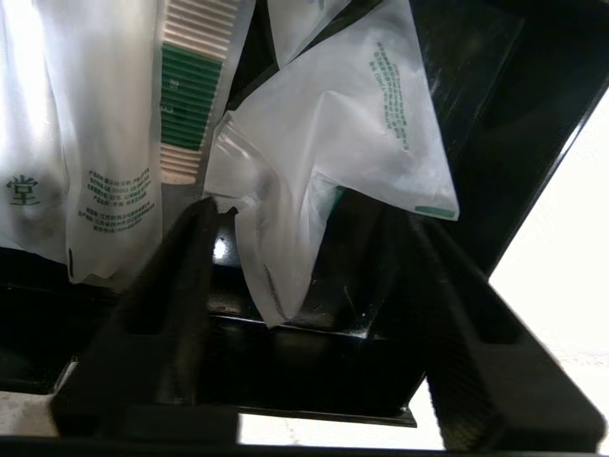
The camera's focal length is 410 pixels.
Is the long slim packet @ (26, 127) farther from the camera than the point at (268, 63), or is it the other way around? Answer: Looks like the point at (268, 63).
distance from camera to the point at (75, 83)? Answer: Roughly 10.2 centimeters.
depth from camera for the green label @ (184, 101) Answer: Close to 12.1 centimeters.
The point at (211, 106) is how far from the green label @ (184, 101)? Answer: 0.8 centimeters
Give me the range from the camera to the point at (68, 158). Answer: The point at (68, 158) sits about 11.3 centimeters away.
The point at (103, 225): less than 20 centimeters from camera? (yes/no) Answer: yes
